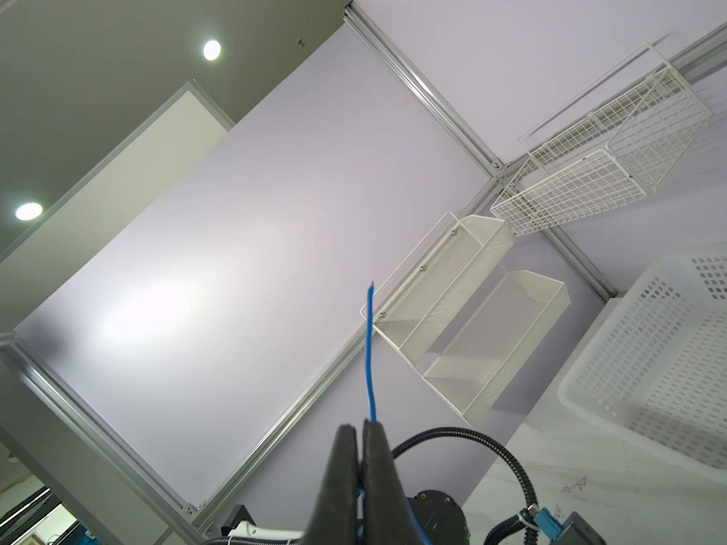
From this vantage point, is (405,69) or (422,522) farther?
(405,69)

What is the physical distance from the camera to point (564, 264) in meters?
0.811

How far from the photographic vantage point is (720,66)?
38.4 cm

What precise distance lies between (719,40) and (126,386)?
3.510ft

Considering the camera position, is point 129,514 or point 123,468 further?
point 129,514

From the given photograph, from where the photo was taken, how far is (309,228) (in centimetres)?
71.9

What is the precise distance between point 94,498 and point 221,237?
2.474 ft

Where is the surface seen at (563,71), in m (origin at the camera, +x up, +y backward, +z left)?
(0.317, -0.513, -0.336)

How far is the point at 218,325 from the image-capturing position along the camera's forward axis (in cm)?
68.1

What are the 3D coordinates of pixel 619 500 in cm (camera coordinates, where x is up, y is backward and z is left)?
(-31.9, -47.6, -38.2)

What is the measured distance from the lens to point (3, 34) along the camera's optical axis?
1.260m

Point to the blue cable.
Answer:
(368, 359)

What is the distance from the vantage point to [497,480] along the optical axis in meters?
0.656

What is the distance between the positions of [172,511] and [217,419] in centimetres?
17.6

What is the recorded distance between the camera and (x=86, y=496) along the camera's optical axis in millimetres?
806

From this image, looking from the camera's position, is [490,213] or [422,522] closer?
[422,522]

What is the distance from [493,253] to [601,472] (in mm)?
381

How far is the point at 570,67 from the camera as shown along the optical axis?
1.646ft
